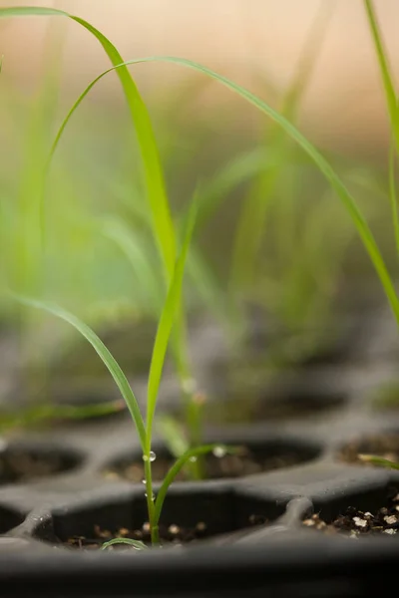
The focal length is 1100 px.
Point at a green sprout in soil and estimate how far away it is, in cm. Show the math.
Location: (151, 384)
Endpoints: (157, 542), (193, 204)
Span in the image = √((193 − 157)² + (542 − 204)²) = 340 px
True span ≈ 6.2 cm
Depth = focal length × true span ÷ span in the image = 1100 × 6.2 ÷ 340 = 20.1 cm
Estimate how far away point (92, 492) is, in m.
0.232
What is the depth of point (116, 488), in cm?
23.2
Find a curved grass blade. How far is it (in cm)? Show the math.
Location: (168, 323)
Endpoints: (148, 450), (194, 199)
Span in the image = √((194 − 148)² + (450 − 199)²) = 255 px
True span ≈ 4.6 cm
Depth = focal length × true span ÷ span in the image = 1100 × 4.6 ÷ 255 = 19.8 cm
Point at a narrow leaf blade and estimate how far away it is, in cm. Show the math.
Location: (101, 354)
Endpoints: (19, 296), (145, 440)
Span in the image = √((145 − 19)² + (440 − 296)²) = 191 px
True span ≈ 3.5 cm
Depth = focal length × true span ÷ span in the image = 1100 × 3.5 ÷ 191 = 20.2 cm
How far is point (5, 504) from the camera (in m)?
0.225
